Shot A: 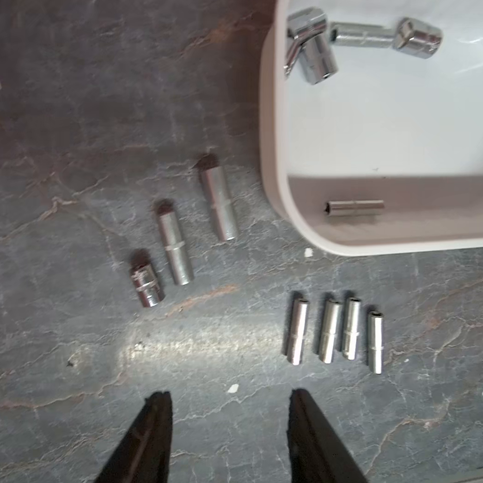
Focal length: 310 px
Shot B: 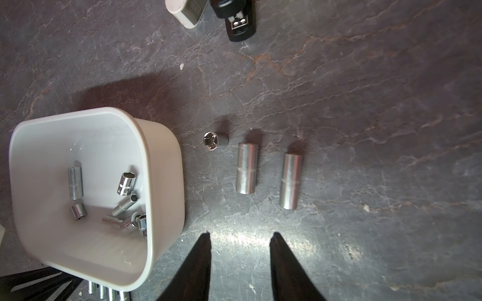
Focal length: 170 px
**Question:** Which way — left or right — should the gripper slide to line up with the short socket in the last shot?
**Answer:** left

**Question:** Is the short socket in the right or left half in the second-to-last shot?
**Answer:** left

